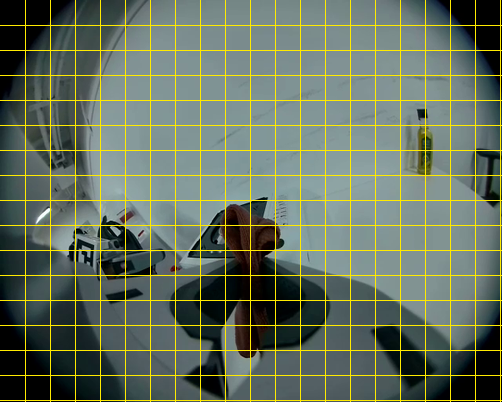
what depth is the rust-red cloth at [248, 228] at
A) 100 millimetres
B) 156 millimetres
A
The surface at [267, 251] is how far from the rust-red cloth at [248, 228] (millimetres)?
29 millimetres
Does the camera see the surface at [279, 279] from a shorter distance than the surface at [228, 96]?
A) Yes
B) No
A
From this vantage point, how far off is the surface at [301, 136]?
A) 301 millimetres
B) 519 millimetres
A
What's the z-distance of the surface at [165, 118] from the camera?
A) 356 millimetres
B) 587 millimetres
A
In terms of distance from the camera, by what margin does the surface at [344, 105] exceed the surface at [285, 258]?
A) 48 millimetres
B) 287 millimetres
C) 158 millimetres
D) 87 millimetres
A
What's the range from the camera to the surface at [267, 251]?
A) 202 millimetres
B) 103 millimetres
B
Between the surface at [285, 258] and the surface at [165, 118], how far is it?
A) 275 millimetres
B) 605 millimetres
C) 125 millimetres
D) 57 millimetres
B
